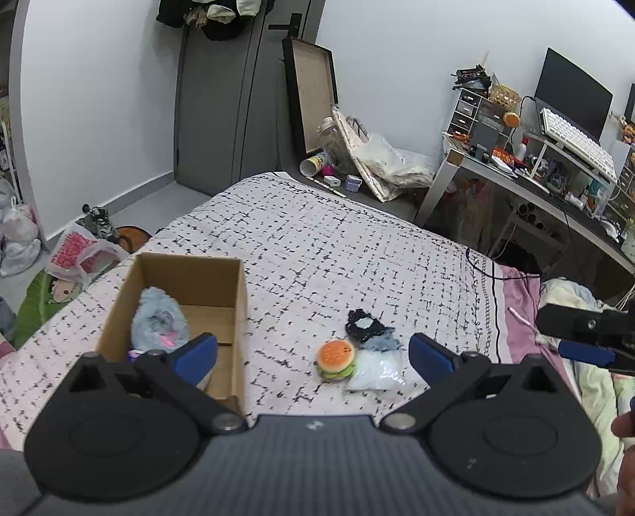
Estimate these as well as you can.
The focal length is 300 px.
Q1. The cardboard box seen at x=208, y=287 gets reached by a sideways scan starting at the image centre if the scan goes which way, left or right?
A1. Left

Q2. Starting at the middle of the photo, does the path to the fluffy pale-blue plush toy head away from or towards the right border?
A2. Away from

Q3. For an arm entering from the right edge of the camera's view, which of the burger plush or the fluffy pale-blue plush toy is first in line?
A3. The burger plush

